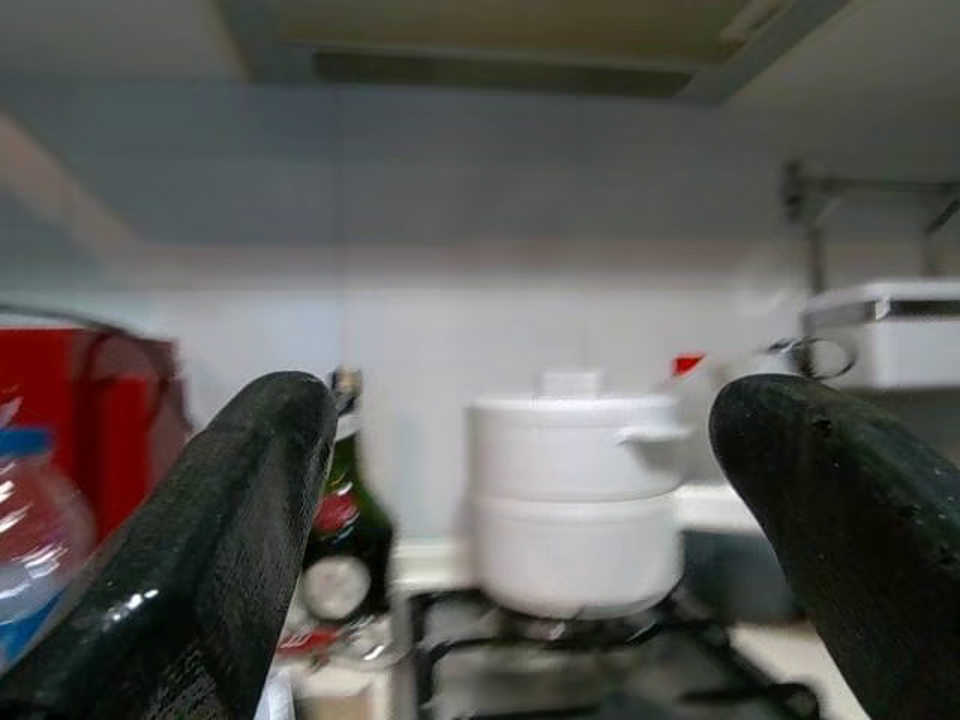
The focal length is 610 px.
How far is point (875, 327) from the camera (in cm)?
65.4
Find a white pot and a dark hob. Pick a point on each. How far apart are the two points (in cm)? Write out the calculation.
White pot: at (551, 558), depth ≈ 46.1 cm
Dark hob: at (485, 663), depth ≈ 46.4 cm
Gap across the image ≈ 9.6 cm
Depth gap = 46.4 − 46.1 = 0.3 cm
Distance = √(gap across the image² + depth gap²) = √(9.6² + 0.3²) = 9.6 cm
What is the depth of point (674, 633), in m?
0.501
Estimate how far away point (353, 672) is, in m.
0.471
